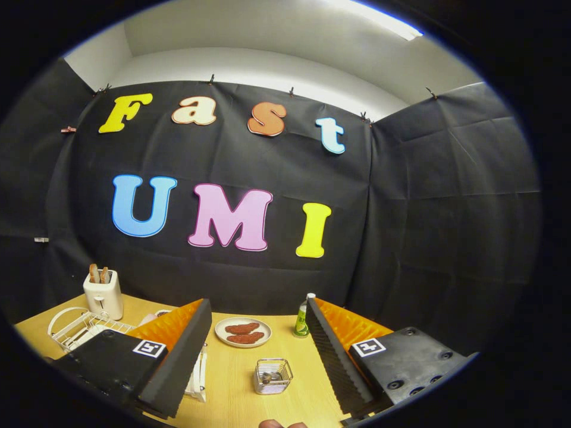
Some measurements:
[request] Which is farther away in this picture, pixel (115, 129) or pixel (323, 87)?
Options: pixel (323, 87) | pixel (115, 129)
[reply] pixel (323, 87)
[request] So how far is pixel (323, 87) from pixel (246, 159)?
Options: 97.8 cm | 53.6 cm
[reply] 97.8 cm
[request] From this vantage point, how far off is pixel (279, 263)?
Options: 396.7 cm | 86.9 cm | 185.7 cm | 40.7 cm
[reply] 86.9 cm
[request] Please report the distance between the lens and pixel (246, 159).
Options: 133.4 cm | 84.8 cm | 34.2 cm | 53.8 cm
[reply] 84.8 cm
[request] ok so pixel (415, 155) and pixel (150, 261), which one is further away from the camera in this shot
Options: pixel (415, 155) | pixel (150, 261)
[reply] pixel (415, 155)
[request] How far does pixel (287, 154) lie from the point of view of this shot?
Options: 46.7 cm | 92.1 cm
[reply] 92.1 cm
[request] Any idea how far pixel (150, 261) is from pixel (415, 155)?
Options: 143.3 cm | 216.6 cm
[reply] 143.3 cm
